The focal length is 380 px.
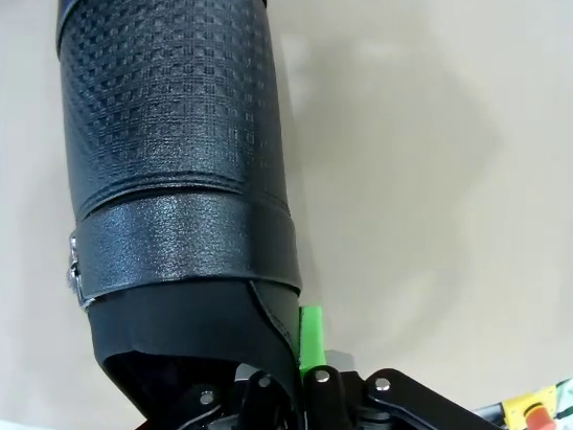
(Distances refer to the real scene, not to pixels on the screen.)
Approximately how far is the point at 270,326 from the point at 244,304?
0.035ft

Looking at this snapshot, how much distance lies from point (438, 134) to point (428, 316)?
0.106 m

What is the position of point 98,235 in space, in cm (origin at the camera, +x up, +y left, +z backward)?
(-0.5, 5.0, -9.3)

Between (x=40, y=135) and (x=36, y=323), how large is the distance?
0.444ft

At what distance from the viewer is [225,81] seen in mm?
103

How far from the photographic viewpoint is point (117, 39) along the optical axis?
98mm

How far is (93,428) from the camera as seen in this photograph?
267 mm

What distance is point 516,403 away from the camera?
37.7cm

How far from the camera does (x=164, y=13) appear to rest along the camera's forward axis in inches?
3.84

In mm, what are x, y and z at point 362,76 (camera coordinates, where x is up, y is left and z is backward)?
(59, -32, -152)

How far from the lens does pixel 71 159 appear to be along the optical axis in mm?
104

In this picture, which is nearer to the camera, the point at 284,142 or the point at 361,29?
the point at 361,29

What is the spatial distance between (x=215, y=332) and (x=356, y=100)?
0.113 m

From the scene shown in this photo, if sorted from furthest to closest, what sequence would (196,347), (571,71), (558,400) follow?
1. (558,400)
2. (571,71)
3. (196,347)

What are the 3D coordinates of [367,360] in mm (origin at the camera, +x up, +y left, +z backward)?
(-90, -50, -220)

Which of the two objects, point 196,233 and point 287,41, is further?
point 287,41

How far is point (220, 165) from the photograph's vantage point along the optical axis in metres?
0.098

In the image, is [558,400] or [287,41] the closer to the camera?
[287,41]

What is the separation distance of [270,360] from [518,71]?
0.163 m

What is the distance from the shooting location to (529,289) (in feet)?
0.648

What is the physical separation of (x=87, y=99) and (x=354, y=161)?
11.4cm

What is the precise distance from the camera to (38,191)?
0.175m

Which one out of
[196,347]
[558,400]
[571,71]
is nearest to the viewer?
[196,347]
